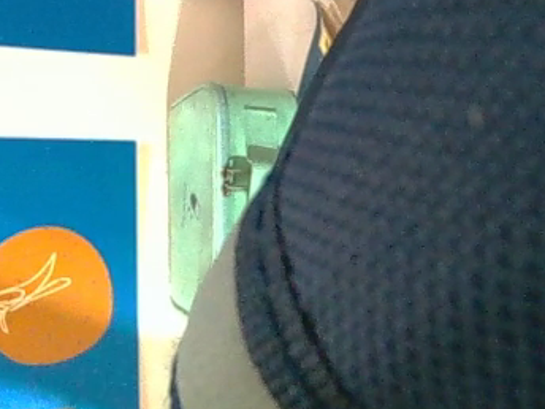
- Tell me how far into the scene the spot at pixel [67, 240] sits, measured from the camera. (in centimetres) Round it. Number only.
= 77
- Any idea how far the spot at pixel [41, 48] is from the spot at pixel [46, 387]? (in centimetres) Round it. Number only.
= 40
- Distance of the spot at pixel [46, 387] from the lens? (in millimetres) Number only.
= 754
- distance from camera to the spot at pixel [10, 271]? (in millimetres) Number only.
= 743
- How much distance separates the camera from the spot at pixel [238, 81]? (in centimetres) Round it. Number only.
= 83
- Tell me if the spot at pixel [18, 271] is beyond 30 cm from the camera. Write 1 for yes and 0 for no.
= 1
